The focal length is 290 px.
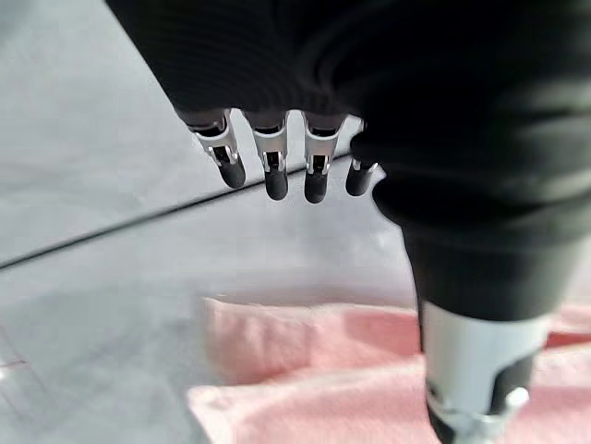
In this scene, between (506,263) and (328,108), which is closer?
(506,263)

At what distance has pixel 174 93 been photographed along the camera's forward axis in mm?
87

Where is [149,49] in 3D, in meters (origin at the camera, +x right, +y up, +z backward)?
(-0.037, 0.045, -0.070)

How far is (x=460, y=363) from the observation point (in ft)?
0.266

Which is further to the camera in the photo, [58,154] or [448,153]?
[58,154]

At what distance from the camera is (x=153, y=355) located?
30.7 centimetres

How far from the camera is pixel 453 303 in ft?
0.224

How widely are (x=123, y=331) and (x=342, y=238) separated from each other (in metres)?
0.245

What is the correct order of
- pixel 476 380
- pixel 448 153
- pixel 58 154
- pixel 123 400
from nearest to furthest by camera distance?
pixel 448 153, pixel 476 380, pixel 58 154, pixel 123 400

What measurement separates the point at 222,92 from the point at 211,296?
0.232 meters

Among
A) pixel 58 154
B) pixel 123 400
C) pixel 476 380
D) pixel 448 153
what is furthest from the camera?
pixel 123 400

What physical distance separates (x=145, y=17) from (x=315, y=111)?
0.148 ft

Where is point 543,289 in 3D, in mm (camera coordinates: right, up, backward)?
(51, -11, -61)

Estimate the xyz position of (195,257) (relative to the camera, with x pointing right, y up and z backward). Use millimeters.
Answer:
(-100, -18, -272)

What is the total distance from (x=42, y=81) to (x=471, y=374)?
347 millimetres

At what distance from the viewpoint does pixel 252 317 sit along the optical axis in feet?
0.888

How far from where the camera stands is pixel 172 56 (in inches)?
2.81

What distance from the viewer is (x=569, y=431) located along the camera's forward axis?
226 mm

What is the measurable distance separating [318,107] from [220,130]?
0.060 metres

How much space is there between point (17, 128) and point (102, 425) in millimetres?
327

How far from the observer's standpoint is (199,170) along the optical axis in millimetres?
249

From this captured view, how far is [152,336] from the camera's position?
11.84 inches

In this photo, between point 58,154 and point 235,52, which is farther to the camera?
point 58,154
